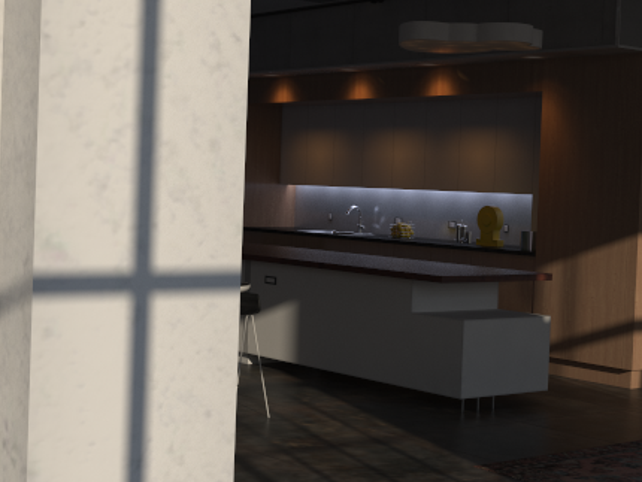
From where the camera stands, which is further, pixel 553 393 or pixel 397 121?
pixel 397 121

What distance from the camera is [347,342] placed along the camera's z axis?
10.2 metres

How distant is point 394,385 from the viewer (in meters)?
10.5

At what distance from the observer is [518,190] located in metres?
12.4

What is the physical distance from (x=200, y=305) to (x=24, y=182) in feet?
1.25

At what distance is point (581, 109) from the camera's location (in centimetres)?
1111

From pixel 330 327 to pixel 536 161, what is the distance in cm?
302

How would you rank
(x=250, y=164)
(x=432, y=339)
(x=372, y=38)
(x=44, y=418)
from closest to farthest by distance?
(x=44, y=418) → (x=432, y=339) → (x=372, y=38) → (x=250, y=164)

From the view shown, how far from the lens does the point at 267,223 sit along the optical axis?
600 inches

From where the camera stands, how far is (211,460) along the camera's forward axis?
2318 millimetres

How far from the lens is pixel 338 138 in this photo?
14471 mm

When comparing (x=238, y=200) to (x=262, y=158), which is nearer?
(x=238, y=200)

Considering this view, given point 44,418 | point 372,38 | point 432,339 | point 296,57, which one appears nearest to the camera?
point 44,418

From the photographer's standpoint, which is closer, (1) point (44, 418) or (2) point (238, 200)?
(1) point (44, 418)

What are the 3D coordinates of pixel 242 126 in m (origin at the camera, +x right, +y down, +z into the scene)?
(-0.14, -0.20, 2.32)

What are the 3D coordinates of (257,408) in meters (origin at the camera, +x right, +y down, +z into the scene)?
(-0.44, 1.16, 9.18)

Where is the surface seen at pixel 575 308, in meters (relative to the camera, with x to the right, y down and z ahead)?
(2.13, 0.56, 11.16)

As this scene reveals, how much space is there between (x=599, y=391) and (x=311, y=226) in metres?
5.38

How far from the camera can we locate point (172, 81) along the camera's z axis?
2.22 metres

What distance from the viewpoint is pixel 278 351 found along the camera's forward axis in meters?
10.9

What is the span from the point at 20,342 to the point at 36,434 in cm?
15

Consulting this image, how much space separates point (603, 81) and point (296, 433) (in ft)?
14.4

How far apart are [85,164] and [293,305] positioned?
28.3 feet
